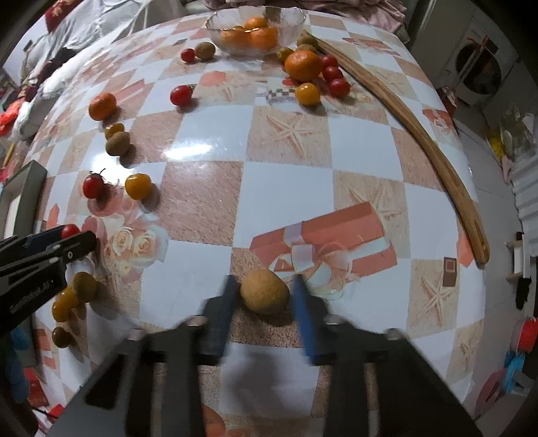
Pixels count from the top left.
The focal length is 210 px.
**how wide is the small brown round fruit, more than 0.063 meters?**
No

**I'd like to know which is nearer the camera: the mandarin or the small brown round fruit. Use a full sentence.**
Between the mandarin and the small brown round fruit, the lens is nearest to the small brown round fruit.

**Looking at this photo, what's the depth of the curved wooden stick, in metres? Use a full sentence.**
From where the picture was taken, the curved wooden stick is about 0.14 meters away.

